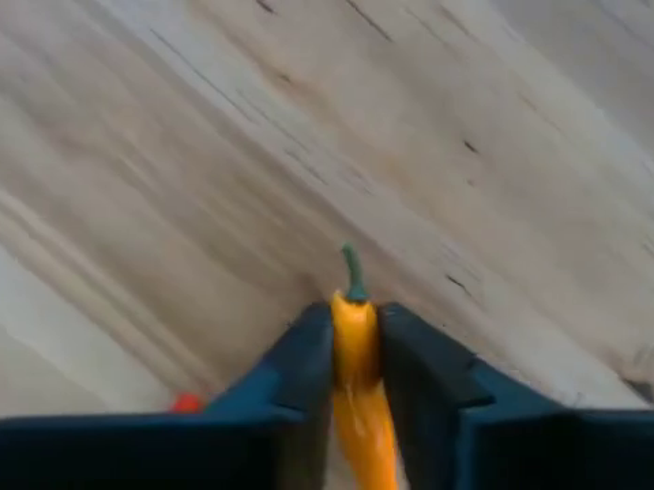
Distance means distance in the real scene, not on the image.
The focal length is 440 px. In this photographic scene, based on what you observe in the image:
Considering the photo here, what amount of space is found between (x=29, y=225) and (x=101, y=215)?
0.057 feet

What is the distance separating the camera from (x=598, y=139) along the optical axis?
0.10m

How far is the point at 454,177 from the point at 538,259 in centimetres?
2.9

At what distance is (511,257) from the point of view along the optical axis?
107 millimetres

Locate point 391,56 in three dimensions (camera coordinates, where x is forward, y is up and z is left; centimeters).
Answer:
(10.0, 4.2, -1.5)

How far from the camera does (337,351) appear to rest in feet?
0.32

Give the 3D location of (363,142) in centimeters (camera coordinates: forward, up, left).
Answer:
(10.2, 2.4, -0.8)

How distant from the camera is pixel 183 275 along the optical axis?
105 millimetres

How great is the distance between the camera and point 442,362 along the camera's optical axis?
7.3 centimetres

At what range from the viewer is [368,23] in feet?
0.32

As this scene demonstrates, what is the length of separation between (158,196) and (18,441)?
7.5cm

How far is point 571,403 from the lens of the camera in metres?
0.11

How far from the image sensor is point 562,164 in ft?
0.34

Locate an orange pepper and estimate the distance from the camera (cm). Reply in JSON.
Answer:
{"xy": [352, 339], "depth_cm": 9.5}

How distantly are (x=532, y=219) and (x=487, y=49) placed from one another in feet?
0.13
